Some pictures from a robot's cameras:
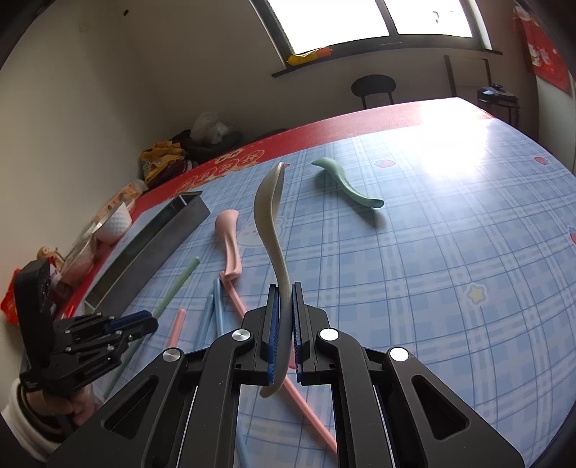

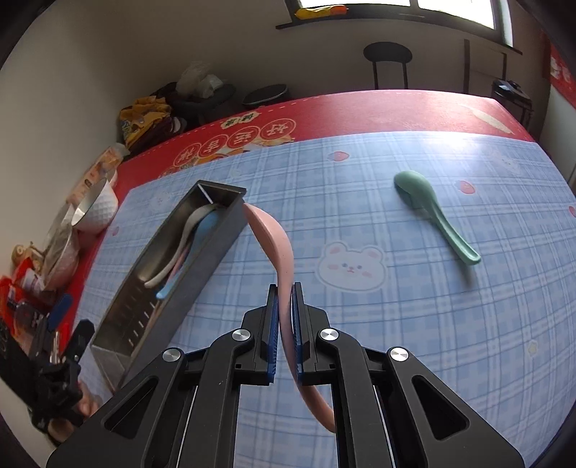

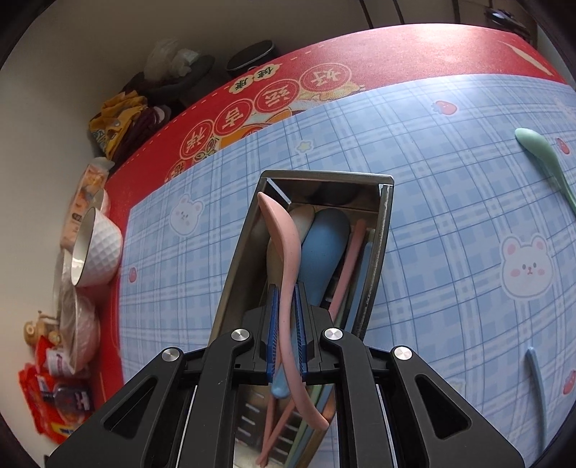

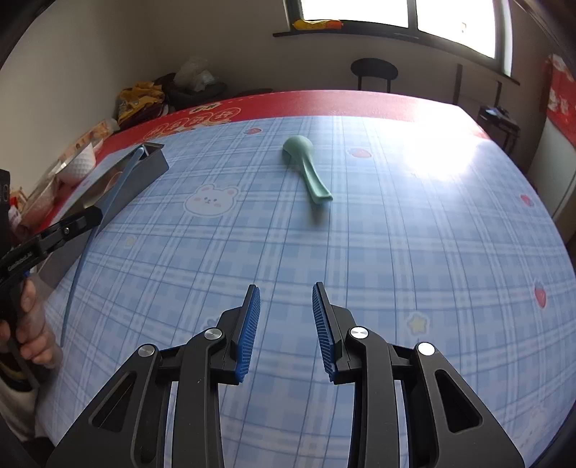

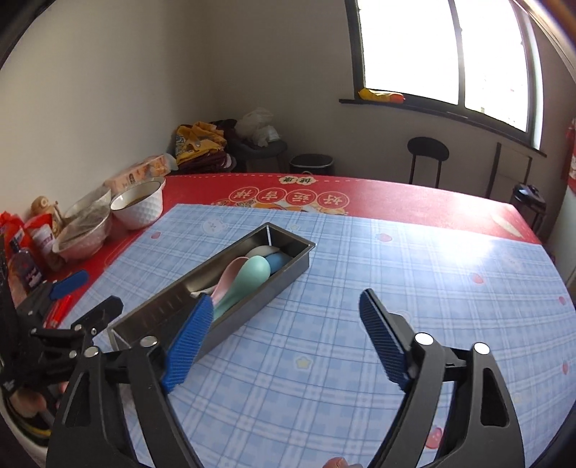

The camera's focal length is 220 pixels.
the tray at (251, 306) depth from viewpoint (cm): 24.4
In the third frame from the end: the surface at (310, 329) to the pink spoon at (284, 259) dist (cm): 4.5
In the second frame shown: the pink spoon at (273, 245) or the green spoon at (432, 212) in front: pink spoon
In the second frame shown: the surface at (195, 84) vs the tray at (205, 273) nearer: tray at (205, 273)
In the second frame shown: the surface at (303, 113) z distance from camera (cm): 40.1
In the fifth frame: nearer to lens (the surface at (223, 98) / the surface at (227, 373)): surface at (227, 373)
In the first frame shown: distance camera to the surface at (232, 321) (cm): 17.7
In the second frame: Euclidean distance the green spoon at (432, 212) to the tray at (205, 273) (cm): 25.3
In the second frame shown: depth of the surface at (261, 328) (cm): 8.5
